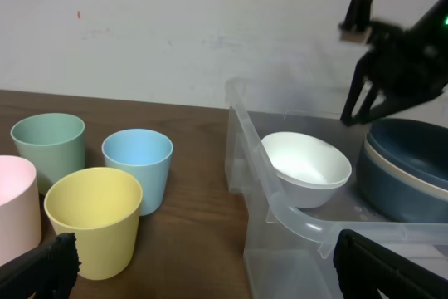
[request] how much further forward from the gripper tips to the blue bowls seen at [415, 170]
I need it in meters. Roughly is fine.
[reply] 0.19 meters
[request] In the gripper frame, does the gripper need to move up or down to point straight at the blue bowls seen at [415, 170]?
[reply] down
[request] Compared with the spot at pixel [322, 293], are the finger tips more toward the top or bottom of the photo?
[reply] top
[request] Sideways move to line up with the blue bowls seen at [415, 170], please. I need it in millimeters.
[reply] right 240 millimeters
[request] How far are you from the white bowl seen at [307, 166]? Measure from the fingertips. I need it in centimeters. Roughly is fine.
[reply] 34 centimeters
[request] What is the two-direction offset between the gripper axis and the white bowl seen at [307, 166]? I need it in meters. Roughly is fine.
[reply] right 0.16 meters; down 0.12 meters
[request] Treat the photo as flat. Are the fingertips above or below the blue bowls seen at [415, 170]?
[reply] below
